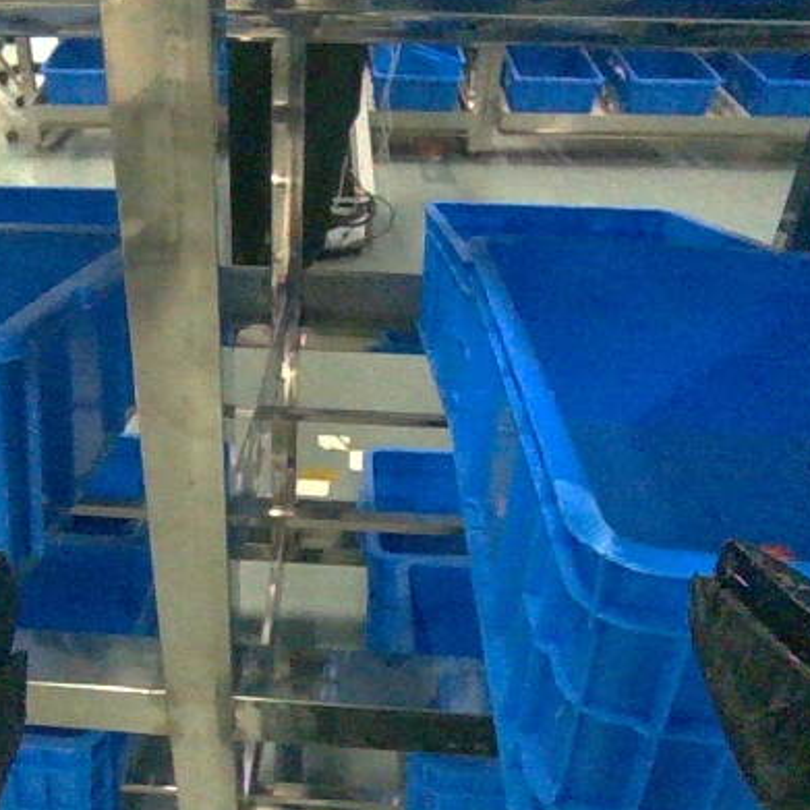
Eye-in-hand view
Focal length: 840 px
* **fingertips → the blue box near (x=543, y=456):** 10.5 inches.
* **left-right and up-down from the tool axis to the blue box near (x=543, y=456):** 3.8 inches to the right and 5.4 inches down.
